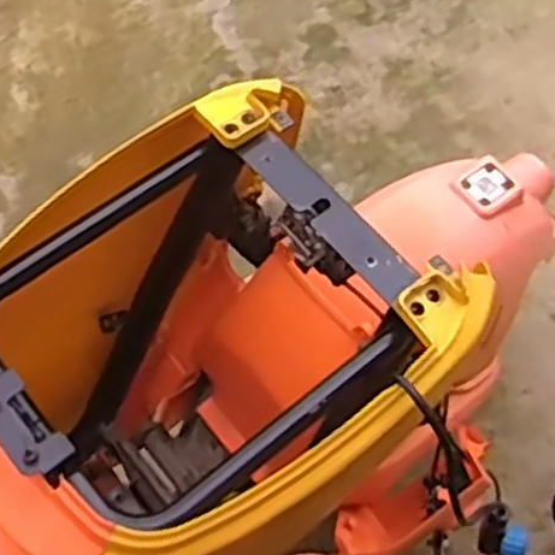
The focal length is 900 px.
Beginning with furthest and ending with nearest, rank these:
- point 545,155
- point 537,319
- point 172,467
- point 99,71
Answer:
point 99,71 > point 545,155 > point 537,319 > point 172,467

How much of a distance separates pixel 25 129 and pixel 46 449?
109.8 cm

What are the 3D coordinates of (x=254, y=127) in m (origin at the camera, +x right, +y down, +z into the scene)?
(-0.017, -0.111, 0.660)

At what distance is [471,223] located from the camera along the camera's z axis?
0.862 meters

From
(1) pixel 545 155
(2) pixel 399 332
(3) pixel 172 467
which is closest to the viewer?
(2) pixel 399 332

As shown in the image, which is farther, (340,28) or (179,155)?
(340,28)

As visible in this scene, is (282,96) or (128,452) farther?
(128,452)

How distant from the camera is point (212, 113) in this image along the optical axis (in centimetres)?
66.1

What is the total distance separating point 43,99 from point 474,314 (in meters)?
1.184

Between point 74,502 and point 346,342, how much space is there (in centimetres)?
29.0

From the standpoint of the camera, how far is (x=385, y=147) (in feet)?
4.847

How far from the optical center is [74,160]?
1503mm

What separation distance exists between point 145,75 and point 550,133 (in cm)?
71.1

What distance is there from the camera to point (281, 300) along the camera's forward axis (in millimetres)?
781

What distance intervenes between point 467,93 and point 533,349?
519mm

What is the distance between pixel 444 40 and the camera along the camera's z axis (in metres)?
1.615

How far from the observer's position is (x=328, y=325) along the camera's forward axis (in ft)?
2.504

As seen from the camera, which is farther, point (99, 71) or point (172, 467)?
point (99, 71)

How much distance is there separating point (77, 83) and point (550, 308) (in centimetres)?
90.8

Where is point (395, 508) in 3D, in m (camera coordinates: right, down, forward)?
(0.129, 0.252, 0.975)

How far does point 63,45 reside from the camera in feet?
5.568

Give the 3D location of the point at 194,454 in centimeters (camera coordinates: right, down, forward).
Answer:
(-8.2, 17.6, 89.7)

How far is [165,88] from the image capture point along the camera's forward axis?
1.590 meters
